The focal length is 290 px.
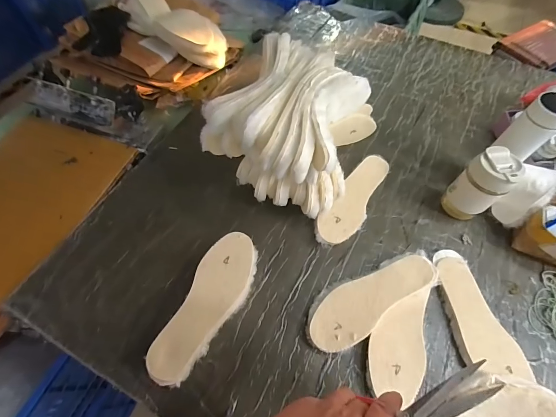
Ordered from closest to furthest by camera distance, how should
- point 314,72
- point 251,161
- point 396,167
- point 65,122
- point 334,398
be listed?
1. point 334,398
2. point 314,72
3. point 251,161
4. point 396,167
5. point 65,122

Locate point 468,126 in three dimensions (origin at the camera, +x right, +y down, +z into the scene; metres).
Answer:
(0.502, -0.216, 0.767)

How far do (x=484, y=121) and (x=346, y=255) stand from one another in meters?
0.552

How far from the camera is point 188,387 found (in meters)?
0.467

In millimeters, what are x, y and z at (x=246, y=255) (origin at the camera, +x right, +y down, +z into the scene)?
(-58, 84, 529)

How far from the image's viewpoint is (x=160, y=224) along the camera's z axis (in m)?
0.610

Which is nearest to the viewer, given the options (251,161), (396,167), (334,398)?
(334,398)

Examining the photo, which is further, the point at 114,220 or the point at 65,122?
the point at 65,122

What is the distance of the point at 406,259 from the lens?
556 mm

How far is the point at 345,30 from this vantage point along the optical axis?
3.088 feet

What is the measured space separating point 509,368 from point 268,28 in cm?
112.1

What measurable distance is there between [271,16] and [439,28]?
1811mm

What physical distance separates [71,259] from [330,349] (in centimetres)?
50.8

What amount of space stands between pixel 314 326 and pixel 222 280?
7.04 inches

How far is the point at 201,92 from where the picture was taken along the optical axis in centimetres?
82.2

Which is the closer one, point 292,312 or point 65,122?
point 292,312

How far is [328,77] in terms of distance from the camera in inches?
19.10

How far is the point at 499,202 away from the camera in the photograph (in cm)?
60.8

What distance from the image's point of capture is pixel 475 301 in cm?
53.4

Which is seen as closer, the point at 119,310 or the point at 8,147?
the point at 119,310

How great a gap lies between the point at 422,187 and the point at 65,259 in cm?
76.7

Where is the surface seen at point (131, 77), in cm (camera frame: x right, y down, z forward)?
(-40.5, -36.2, 80.7)

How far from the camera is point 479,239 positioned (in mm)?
615
